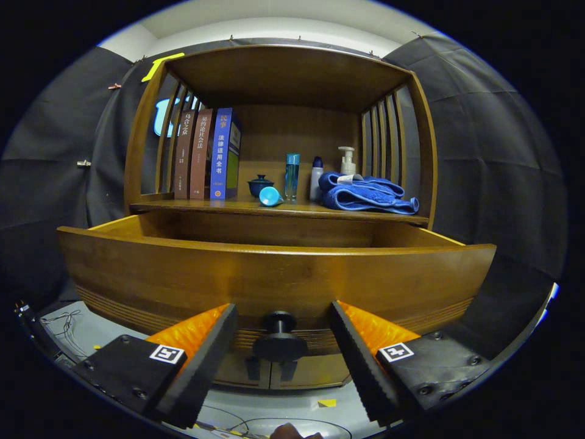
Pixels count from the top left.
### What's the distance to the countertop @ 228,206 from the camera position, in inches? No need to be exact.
12 inches.

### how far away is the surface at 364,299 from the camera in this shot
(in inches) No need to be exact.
6 inches.

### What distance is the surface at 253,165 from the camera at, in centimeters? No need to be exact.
61 centimeters.

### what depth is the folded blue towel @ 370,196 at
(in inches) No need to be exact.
13 inches.

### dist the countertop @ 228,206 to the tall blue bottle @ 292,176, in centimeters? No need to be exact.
28 centimeters.

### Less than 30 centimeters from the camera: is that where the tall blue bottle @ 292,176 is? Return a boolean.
False

